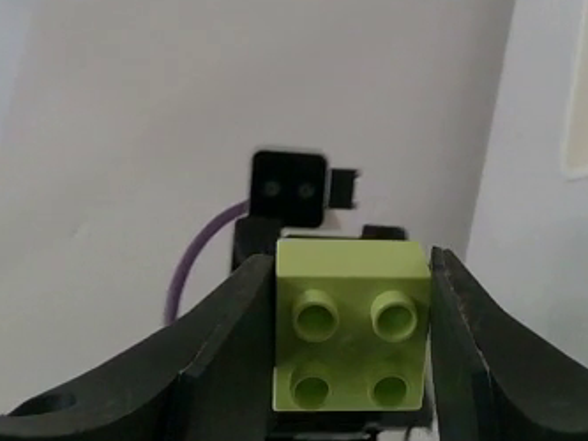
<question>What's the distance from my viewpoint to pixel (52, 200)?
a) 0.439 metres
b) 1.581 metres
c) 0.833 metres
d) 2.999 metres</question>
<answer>c</answer>
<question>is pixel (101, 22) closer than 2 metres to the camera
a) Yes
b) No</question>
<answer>a</answer>
